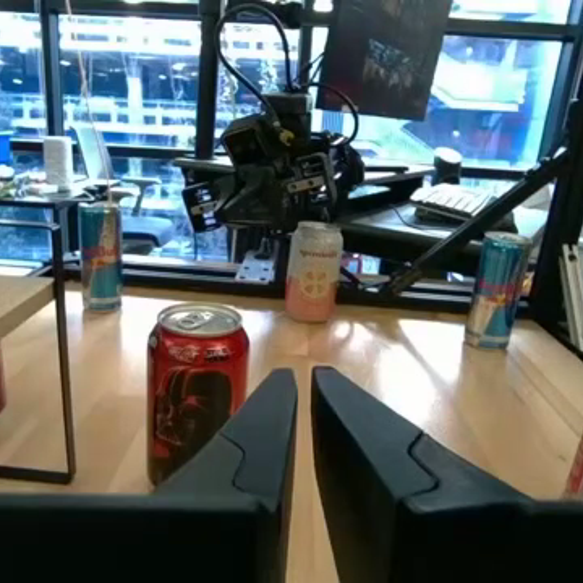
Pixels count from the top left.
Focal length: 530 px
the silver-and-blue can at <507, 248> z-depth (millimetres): 598
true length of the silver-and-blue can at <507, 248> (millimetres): 137
